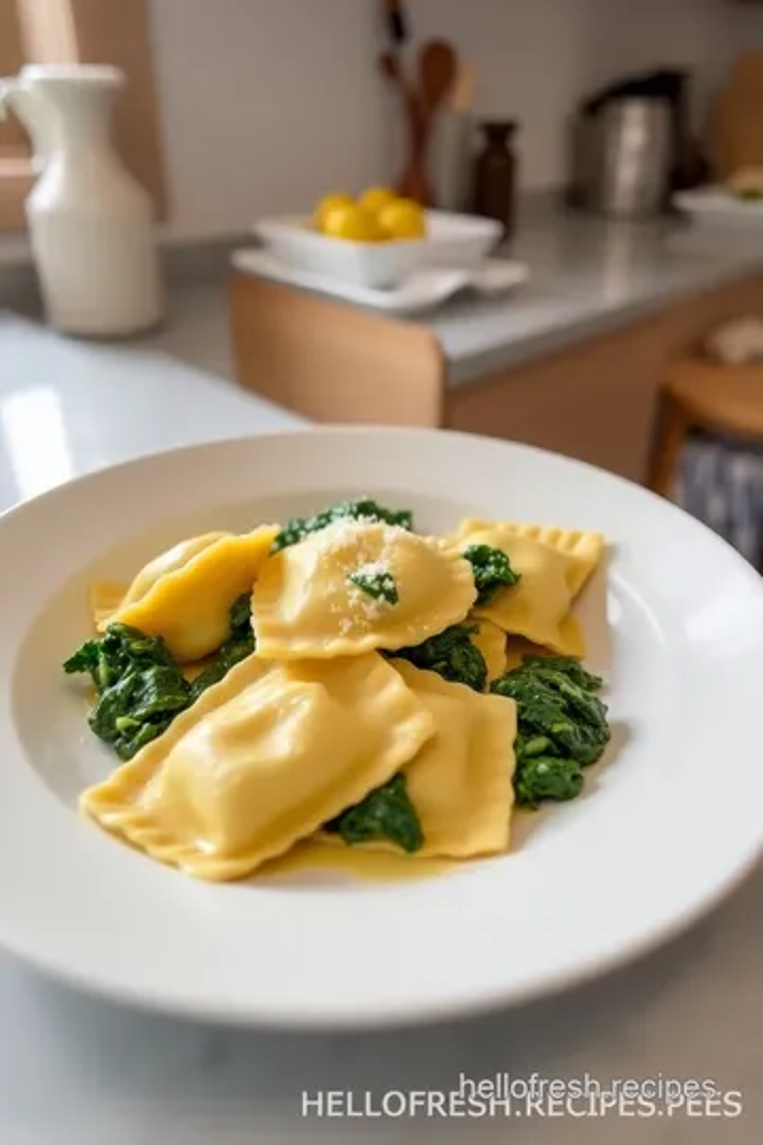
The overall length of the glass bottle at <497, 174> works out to 0.13 m.
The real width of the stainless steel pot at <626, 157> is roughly 0.14 m.
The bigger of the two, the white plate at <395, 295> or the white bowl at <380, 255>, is the white plate.
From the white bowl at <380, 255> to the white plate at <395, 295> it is 0.04 m.
